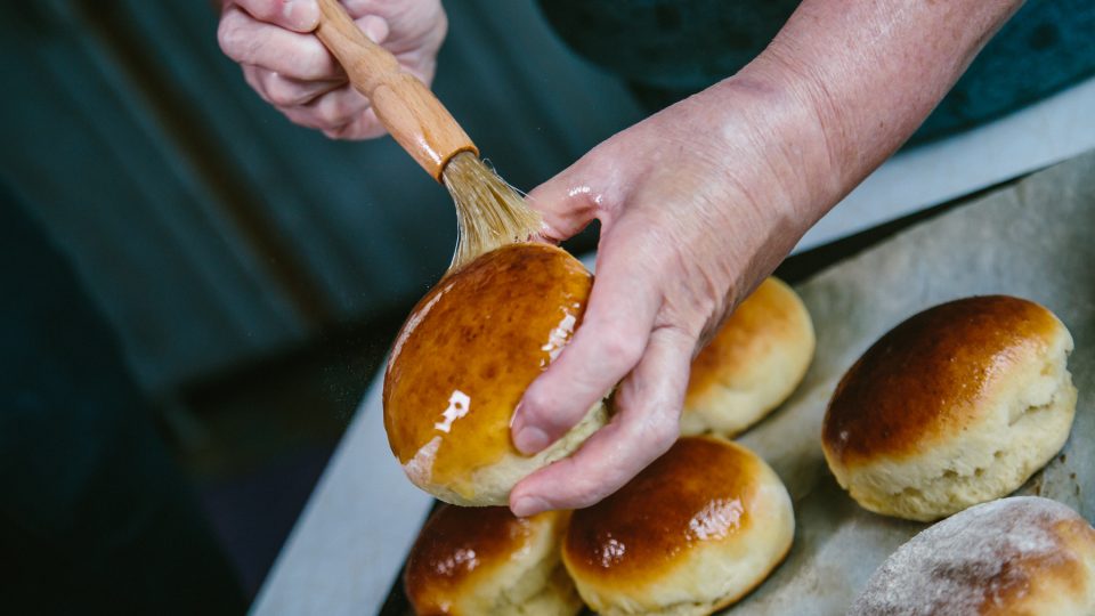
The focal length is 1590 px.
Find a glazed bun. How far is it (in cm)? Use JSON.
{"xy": [481, 372], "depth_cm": 52.3}
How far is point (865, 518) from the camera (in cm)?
63.6
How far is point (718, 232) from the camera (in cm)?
55.7
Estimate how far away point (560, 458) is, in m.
0.53
